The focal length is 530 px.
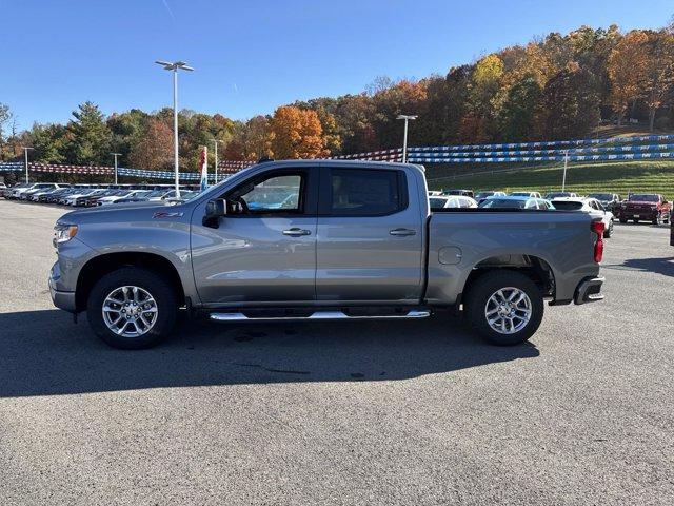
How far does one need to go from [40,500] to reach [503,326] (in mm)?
4459

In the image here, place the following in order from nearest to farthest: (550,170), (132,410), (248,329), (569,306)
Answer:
1. (132,410)
2. (248,329)
3. (569,306)
4. (550,170)

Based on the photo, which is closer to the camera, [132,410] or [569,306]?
[132,410]

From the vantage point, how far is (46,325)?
627cm

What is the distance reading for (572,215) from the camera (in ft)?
18.4

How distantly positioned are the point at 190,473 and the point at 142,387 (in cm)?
153

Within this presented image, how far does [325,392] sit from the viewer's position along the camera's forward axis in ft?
14.4

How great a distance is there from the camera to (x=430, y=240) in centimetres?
545

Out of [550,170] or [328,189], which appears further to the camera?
[550,170]

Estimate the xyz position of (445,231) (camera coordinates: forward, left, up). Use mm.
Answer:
(5449, -1131, 224)

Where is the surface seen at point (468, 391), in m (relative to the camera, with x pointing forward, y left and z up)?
(4.45, -1.11, -1.17)

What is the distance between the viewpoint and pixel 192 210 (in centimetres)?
530

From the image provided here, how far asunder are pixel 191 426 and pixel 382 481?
1.49 meters

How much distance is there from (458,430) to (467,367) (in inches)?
54.5

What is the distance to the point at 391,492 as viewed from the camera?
9.71 feet

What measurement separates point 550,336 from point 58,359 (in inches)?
208

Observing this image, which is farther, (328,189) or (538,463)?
(328,189)

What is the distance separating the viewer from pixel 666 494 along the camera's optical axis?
298 centimetres

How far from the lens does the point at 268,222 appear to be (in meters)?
5.32

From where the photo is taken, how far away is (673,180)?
49344 millimetres

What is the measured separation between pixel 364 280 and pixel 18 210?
33.2 metres

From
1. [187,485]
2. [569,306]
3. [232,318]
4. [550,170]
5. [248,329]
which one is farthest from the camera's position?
[550,170]

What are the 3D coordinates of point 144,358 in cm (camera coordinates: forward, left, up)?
(515, 188, -104)
